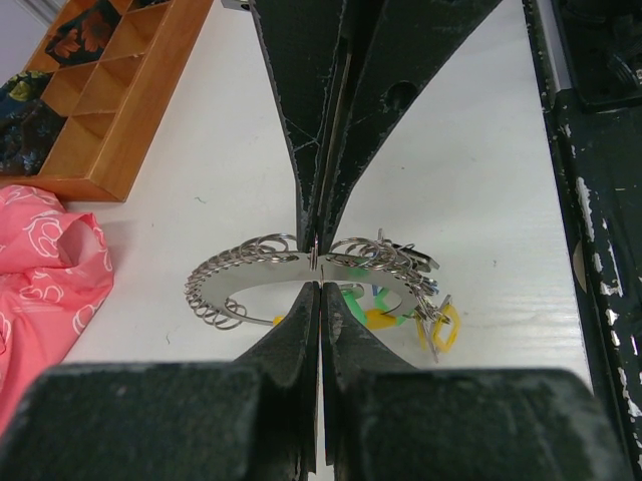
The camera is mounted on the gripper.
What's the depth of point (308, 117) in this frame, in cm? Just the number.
10.5
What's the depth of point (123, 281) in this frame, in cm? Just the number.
37.7
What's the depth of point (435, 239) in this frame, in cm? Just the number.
28.2
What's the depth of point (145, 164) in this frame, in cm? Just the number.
43.9
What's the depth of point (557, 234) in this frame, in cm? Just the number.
25.4
